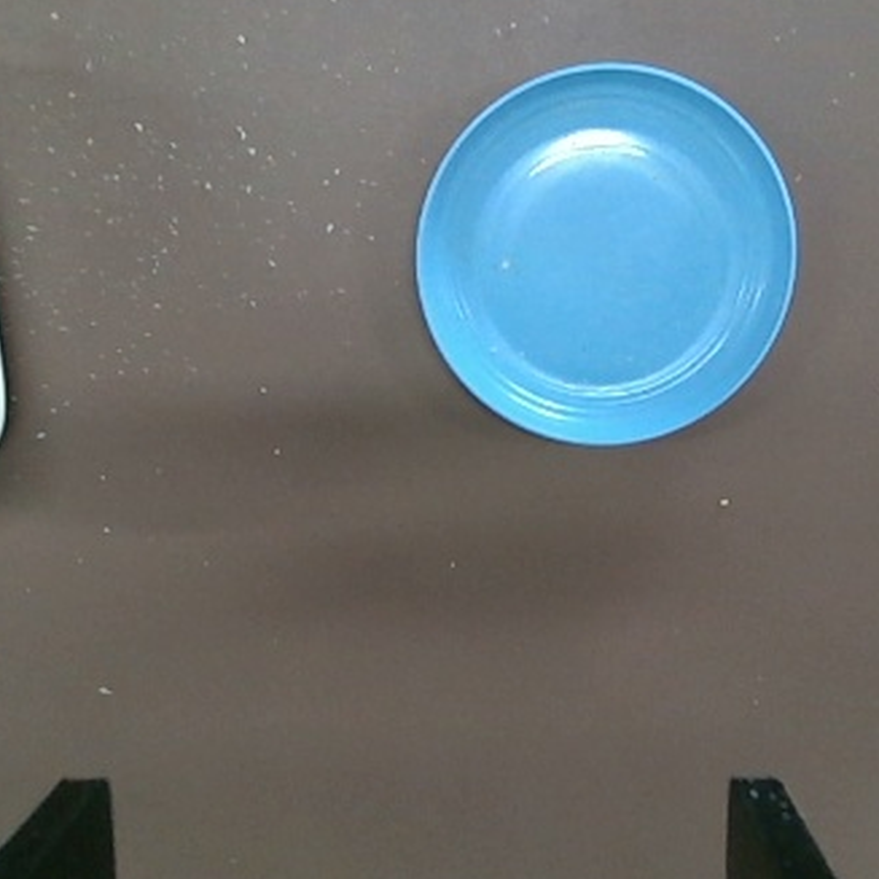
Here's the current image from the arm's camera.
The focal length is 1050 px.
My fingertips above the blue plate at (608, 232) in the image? No.
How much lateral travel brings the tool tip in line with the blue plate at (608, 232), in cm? It's 7.3 centimeters to the right.
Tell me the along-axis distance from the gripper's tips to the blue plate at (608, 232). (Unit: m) Approx. 0.406 meters.
